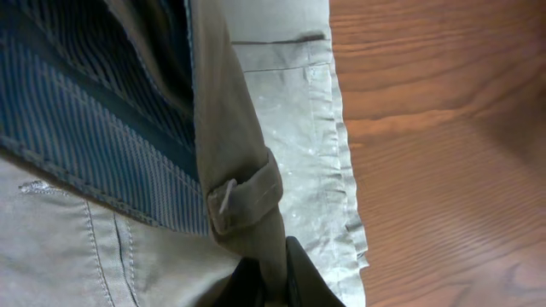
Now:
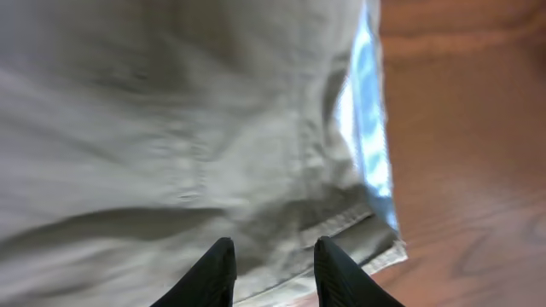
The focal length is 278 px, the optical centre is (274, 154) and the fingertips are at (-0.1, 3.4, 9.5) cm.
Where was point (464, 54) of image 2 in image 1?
[422, 129]
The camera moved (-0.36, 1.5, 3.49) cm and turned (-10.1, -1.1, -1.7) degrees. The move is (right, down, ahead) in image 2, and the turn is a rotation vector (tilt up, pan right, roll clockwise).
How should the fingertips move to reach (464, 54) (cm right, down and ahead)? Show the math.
Same point in image 1: (422, 129)
Lens distortion: small
With the camera's turn undone = (422, 129) rotated by (10.1, 1.1, 1.7) degrees = (435, 82)
Disparity in x = 435 - 464 = -29 px
Pixels from centre = 435 - 274 = 161 px
Depth = (focal length × move right - pixels from centre × move ahead) / disparity = (278 × (-0.36) - 161 × 3.49) / (-29) = (-100.08 - 561.89) / (-29) = -661.97 / (-29) = 22.8 cm
Right of the camera ≈ 15.8 cm
Down from the camera ≈ -8.3 cm
Offset = (right, down, depth) - fingertips = (15.8, -8.3, 22.8) - (-0.1, 3.4, 9.5) = (15.9, -11.7, 13.3) cm
Would closing now pinch that exact spot? no
